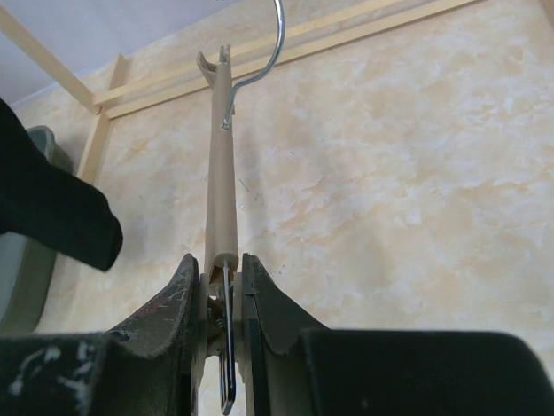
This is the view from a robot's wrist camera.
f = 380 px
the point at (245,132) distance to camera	49 centimeters
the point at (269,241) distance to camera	40 centimeters
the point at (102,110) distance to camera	59 centimeters
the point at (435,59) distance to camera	43 centimeters
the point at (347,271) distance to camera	36 centimeters
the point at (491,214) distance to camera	34 centimeters
